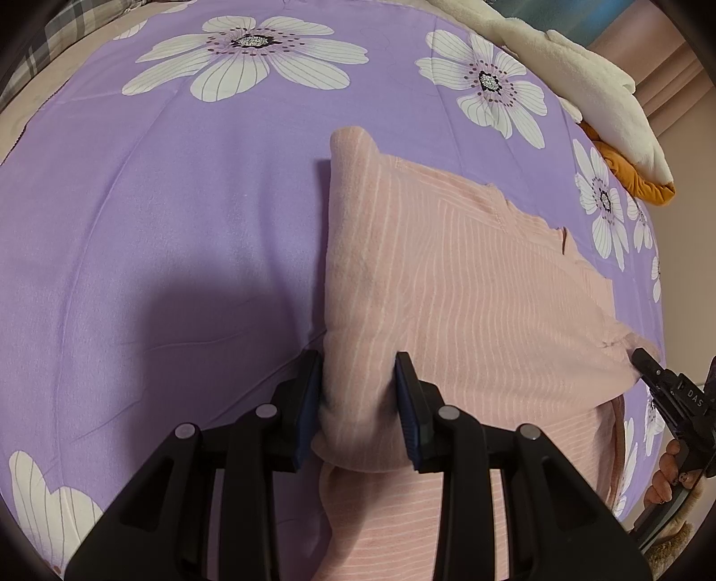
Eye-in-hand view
Q1. Who's farther from the camera here, pixel column 216, row 371 or pixel column 481, row 181?
A1. pixel column 481, row 181

Q2. Is the camera closer to pixel column 521, row 112 than to pixel column 233, row 376? Write 1 for yes and 0 for no.
A2. 0

Q3. Range to pixel column 339, row 265? In centimeters, please. Number only.
A3. 10.7

